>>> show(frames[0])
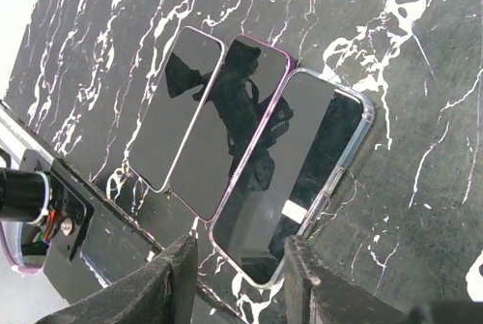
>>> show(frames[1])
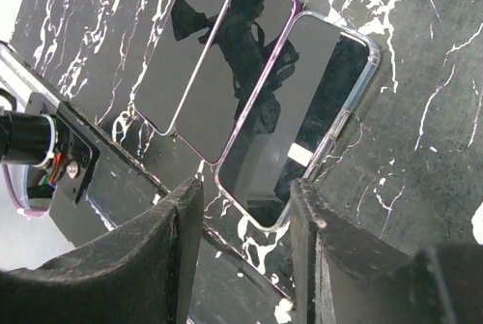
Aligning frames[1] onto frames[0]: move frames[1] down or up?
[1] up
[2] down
[2]
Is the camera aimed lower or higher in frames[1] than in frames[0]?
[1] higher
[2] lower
[2]
